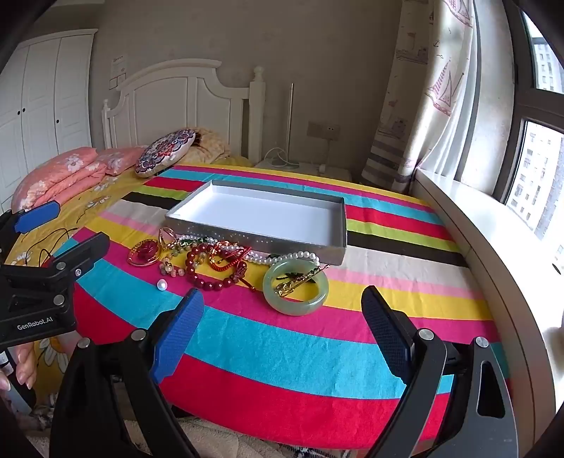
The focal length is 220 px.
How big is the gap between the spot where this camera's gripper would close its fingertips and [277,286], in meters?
0.127

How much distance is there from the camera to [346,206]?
45.9 centimetres

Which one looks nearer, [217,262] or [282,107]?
[217,262]

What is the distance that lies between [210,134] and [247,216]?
3.265ft

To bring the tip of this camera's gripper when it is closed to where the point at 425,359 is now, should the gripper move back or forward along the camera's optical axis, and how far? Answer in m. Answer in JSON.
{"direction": "back", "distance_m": 0.076}

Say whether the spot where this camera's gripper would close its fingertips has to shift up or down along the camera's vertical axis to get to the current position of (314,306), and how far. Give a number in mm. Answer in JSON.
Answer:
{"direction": "down", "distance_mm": 43}

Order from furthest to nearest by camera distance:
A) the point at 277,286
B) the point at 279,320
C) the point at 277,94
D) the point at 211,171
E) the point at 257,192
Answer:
the point at 277,94, the point at 211,171, the point at 257,192, the point at 277,286, the point at 279,320

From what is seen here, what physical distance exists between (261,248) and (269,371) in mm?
176

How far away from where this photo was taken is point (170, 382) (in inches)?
5.85

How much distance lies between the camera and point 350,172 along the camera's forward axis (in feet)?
3.844

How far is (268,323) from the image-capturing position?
8.70 inches

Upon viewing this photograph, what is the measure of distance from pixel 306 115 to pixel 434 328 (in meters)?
1.171

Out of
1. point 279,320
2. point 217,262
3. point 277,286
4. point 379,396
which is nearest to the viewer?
point 379,396

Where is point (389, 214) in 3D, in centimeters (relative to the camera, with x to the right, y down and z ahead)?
(23.8, -4.2, 45.0)

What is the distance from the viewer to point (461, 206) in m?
0.386

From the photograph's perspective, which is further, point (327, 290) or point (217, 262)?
point (217, 262)

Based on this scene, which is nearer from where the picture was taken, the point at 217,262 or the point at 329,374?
the point at 329,374

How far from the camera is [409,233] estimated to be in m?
0.391

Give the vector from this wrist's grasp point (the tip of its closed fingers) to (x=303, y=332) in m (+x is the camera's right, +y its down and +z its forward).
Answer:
(0.020, 0.069, 0.086)

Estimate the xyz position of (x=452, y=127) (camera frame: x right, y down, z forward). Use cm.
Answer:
(56.3, -35.2, 49.9)

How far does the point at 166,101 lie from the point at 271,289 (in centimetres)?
153.0

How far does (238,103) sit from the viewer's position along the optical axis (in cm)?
107.8

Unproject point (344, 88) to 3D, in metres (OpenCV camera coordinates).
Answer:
(0.327, -0.777, 0.951)

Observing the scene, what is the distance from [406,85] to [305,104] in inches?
22.70

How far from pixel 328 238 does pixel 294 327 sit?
174 mm

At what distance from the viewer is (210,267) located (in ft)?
0.935

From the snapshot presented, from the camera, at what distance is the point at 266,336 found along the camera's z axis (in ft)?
0.682
